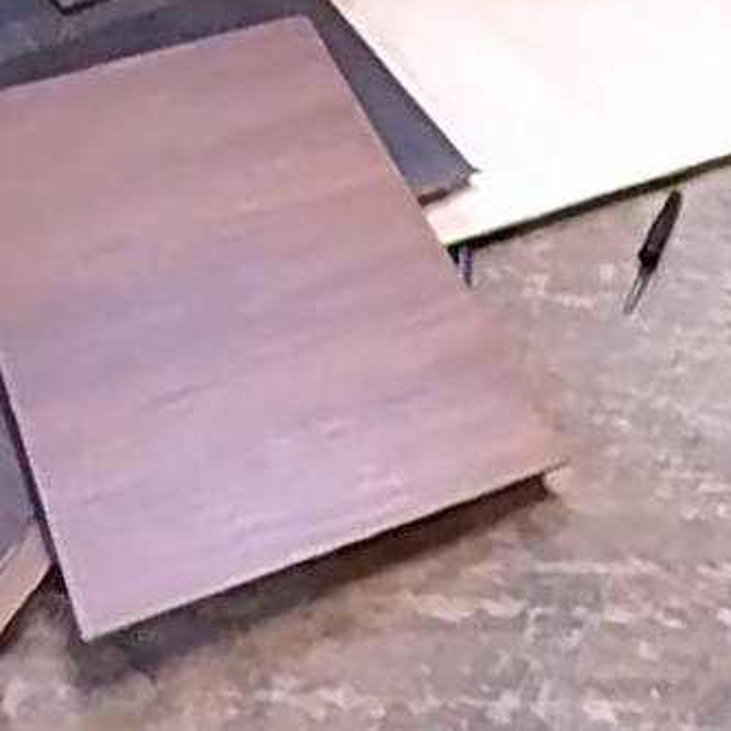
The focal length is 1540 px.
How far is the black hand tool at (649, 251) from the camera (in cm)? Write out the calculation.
Opposite edges: (677, 188), (625, 313)
True size parallel to the image plane ~ 5.6 cm
Size in the image = sqrt((677 - 625)**2 + (313 - 188)**2) = 135 px
Depth = focal length * true size / size in the image = 1540 * 5.6 / 135 = 63.9 cm
